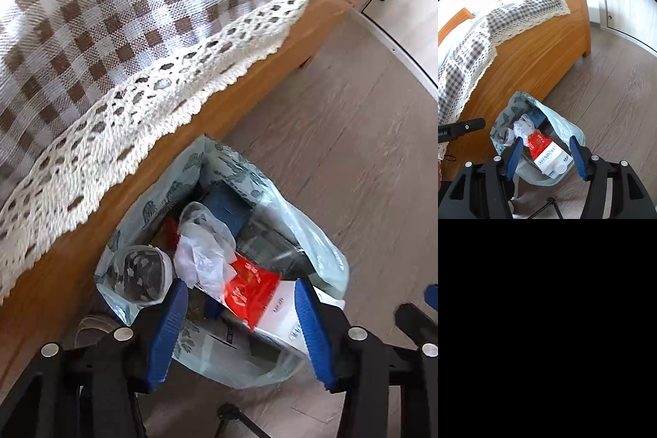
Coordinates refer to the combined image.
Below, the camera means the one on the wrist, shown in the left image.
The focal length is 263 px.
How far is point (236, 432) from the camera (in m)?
0.437
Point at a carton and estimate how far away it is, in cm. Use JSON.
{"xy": [281, 309], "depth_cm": 27.2}
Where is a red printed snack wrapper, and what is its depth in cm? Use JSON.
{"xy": [251, 288], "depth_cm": 29.0}
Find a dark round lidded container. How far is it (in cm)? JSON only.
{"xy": [143, 276], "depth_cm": 27.1}
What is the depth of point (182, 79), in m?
0.090
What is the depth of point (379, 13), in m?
0.654
